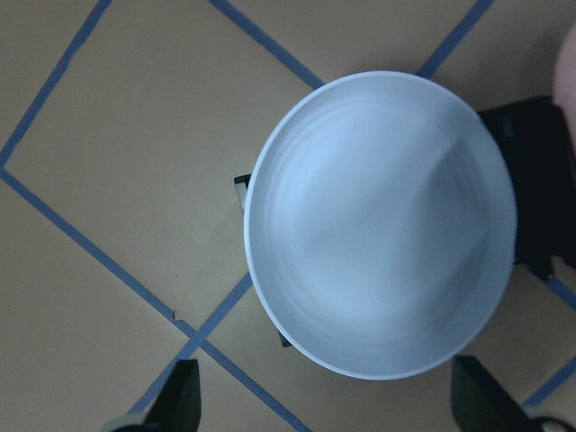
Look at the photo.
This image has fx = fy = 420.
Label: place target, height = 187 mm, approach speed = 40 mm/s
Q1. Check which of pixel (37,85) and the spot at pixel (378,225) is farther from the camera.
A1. pixel (37,85)

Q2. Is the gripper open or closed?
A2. The gripper is open.

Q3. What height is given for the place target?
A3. 187 mm

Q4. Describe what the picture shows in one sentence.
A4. A pale, empty plate rests over a dark object on a beige tiled floor with bluish grout lines, with dark gripper tips at the bottom edge and part of a pinkish object at the right.

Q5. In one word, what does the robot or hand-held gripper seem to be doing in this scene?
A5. Grasping

